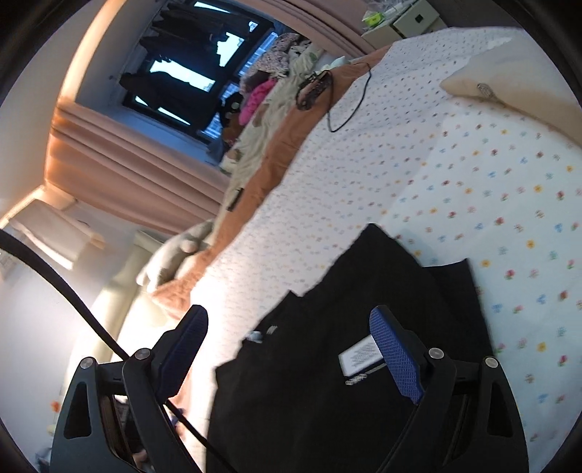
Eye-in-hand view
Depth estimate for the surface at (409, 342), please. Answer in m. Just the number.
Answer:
0.077
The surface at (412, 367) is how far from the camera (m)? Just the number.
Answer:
0.064
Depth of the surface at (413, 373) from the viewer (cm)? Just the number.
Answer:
6.2
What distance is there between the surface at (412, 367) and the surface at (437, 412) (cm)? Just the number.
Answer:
2.4
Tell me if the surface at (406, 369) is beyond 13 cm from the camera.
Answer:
no
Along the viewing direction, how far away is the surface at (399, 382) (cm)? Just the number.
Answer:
6.9
